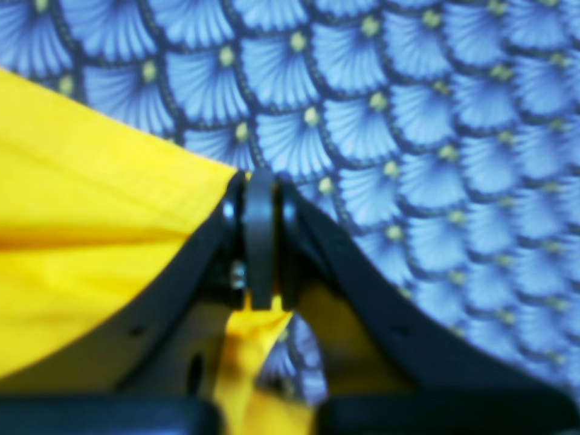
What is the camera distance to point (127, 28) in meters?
0.110

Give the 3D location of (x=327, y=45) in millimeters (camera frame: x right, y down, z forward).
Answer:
(14, -65, 126)

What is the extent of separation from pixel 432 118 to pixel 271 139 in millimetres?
68

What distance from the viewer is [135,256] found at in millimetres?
121

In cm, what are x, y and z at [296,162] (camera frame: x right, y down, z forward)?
(0.2, -2.2, 13.0)

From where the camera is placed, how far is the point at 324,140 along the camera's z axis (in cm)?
13.2

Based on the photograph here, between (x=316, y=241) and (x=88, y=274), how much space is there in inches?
3.51

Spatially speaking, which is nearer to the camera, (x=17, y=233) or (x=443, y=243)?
(x=17, y=233)

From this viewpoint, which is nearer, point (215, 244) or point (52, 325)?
point (215, 244)

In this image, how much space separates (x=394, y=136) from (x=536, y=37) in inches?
3.05

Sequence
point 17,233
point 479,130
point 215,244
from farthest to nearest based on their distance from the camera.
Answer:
point 479,130 → point 17,233 → point 215,244

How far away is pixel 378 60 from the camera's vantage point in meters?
0.131

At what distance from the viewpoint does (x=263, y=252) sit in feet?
0.311

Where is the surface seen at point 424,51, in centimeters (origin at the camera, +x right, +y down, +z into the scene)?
(5.3, -6.6, 13.5)

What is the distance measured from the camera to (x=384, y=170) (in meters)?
0.138

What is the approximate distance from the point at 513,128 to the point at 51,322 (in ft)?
0.664

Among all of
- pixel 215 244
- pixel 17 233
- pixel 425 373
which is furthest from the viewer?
pixel 17 233

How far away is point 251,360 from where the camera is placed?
133 millimetres

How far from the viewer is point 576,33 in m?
0.151

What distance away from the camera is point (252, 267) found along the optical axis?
0.315 feet

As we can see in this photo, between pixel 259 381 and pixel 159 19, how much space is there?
0.467ft

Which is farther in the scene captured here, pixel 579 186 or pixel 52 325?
pixel 579 186

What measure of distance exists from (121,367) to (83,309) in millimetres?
89
